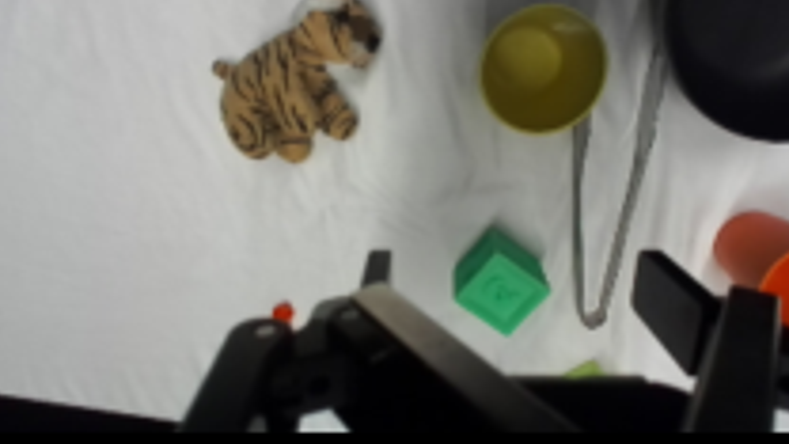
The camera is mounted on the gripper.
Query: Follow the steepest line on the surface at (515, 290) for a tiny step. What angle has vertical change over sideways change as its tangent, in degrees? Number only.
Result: 2
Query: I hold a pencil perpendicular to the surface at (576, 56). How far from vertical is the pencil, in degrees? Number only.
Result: 52
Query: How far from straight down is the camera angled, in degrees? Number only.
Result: 22
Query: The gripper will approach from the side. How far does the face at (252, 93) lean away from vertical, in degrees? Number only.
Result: 87
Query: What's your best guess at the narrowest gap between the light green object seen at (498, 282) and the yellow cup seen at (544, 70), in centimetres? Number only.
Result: 9
